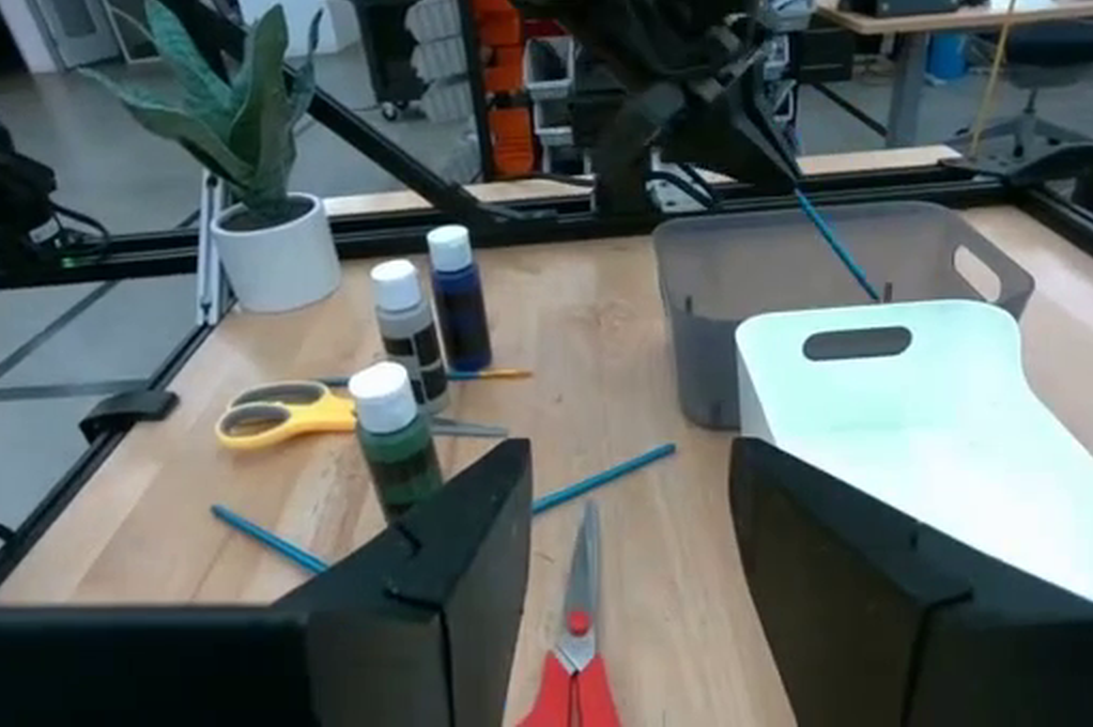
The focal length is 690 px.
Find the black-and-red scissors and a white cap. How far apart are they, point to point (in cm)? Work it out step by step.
Black-and-red scissors: pixel (570, 676), depth: about 28.4 cm
White cap: pixel (379, 385), depth: about 30.9 cm
Gap across the image: about 14.6 cm
Depth gap = 30.9 - 28.4 = 2.5 cm
Distance = sqrt(gap across the image^2 + depth gap^2) = sqrt(14.6^2 + 2.5^2) = 14.8 cm
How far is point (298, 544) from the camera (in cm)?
36.4
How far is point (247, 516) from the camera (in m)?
0.39
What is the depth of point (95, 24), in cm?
499.6
